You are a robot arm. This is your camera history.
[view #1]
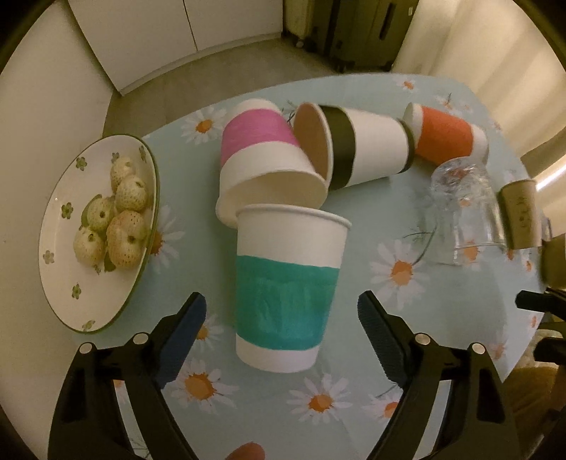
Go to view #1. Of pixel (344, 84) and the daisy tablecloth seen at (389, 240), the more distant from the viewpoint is pixel (344, 84).
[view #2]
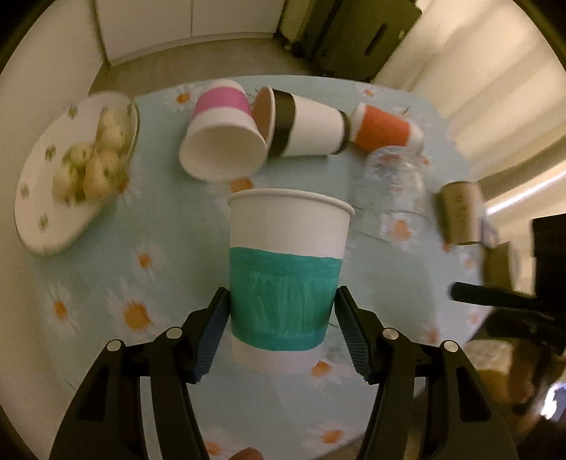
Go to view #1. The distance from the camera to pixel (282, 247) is 10.8 cm.
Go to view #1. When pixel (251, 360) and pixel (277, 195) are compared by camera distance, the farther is pixel (277, 195).
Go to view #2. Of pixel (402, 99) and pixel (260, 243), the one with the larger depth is pixel (402, 99).
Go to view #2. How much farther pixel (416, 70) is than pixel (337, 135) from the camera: 46.8 cm.
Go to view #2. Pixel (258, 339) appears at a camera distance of 9.7 cm.
